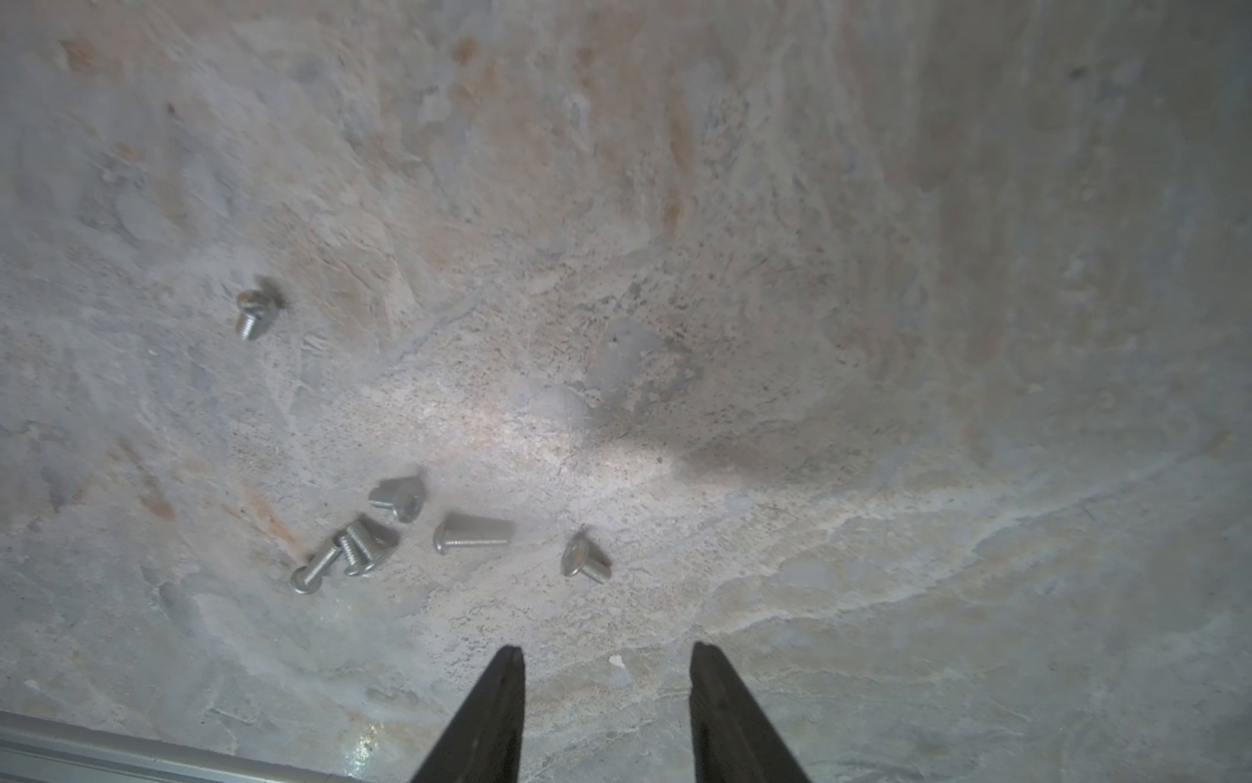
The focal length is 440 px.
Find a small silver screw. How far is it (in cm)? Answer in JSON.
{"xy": [254, 303], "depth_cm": 11.8}
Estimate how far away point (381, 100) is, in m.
0.101
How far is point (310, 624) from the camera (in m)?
0.171
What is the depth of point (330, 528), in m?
0.152
